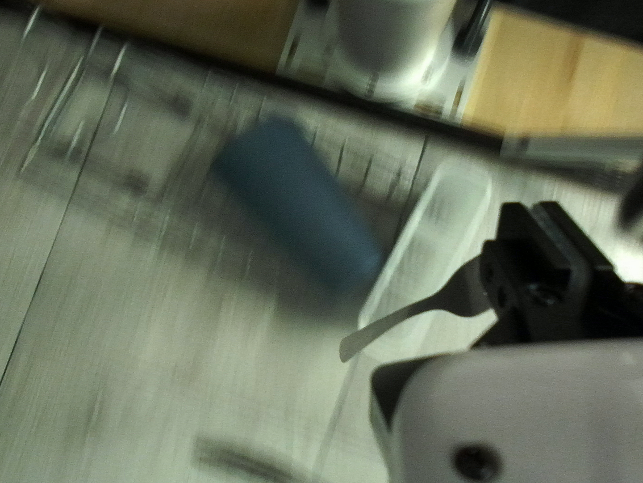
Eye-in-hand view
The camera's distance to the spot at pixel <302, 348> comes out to 0.45 m.
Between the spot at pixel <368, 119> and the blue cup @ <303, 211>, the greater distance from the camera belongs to the spot at pixel <368, 119>.
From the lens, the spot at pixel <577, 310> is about 0.12 m away.
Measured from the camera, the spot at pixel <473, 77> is 0.47 m away.
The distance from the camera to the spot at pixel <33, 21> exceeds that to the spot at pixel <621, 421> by 0.42 m.
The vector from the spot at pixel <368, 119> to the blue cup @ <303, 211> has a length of 0.16 m.
